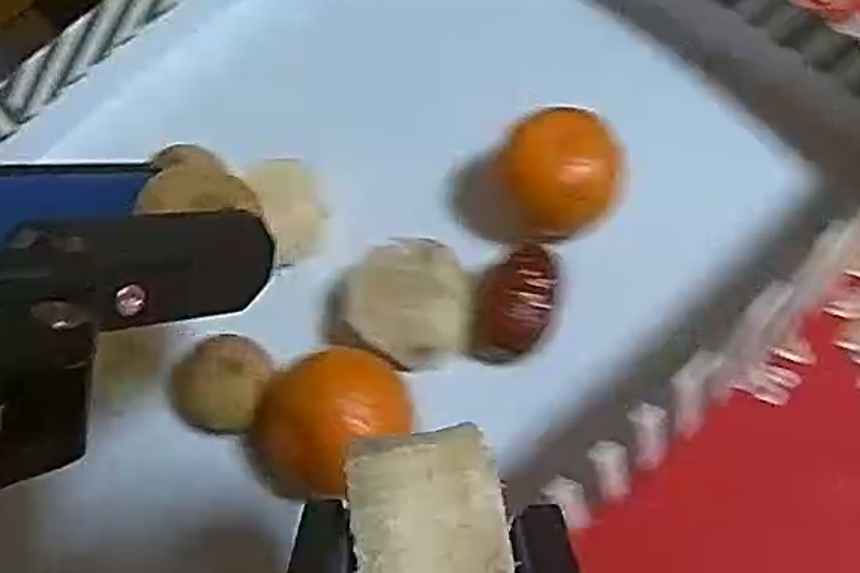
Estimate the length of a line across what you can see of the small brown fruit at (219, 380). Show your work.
Real size: about 2.8 cm
Endpoints: (193, 429), (244, 336)
Size in the image = sqrt((244 - 193)^2 + (429 - 336)^2) = 106 px
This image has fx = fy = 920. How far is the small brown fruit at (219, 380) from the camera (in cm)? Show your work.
Distance = focal length * real size / size in the image = 920 * 2.8 / 106 = 24.3 cm
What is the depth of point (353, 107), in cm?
28.3
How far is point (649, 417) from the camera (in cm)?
17.5
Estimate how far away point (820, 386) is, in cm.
20.4
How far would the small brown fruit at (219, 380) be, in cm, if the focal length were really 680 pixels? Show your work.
Distance = focal length * real size / size in the image = 680 * 2.8 / 106 = 18.0 cm
